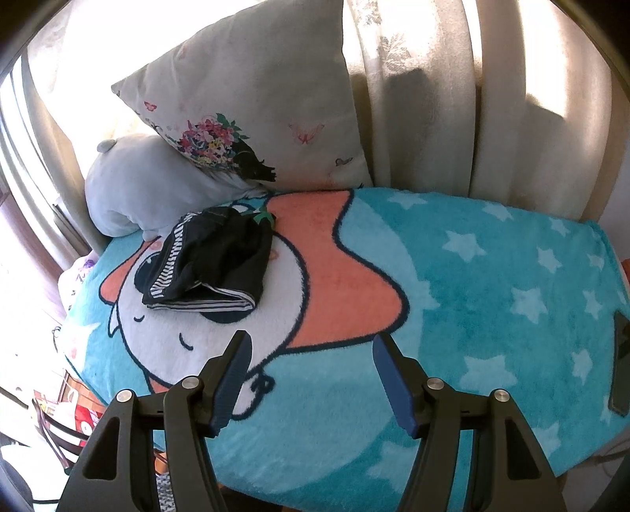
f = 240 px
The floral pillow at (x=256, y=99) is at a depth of 21 cm.
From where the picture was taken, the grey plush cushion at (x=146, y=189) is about 34 cm away.
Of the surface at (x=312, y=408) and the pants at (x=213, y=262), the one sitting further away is the pants at (x=213, y=262).
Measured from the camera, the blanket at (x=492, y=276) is 23 cm away.
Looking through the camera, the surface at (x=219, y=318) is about 26 cm away.
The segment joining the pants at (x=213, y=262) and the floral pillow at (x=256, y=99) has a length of 19 cm.
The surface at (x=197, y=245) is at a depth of 27 cm.
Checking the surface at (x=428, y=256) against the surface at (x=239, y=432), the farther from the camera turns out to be the surface at (x=428, y=256).
